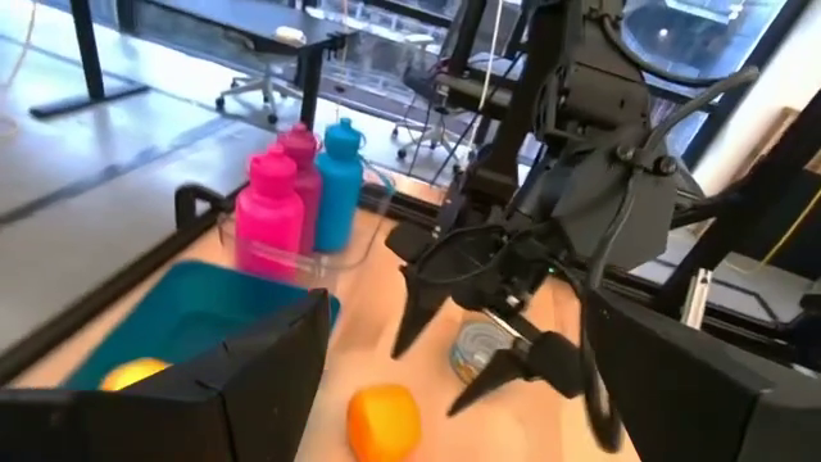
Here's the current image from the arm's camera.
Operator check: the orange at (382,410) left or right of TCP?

Left.

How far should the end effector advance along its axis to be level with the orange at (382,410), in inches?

Around 8.8 inches.

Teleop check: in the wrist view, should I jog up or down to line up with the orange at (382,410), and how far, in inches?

9.5 inches down.

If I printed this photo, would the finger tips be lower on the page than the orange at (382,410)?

No.

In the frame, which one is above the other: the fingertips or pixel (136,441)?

The fingertips.

